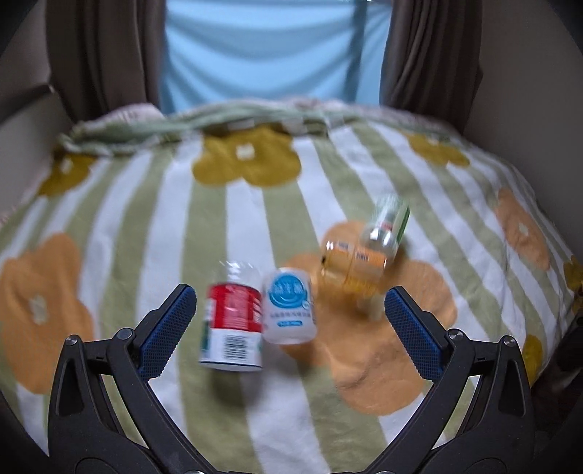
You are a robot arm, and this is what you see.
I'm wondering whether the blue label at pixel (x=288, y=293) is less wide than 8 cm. yes
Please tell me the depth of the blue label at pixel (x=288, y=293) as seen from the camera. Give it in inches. 8.9
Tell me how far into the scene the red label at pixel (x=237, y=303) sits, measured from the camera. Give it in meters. 0.218
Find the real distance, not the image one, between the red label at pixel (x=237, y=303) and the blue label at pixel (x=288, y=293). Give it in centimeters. 5.4
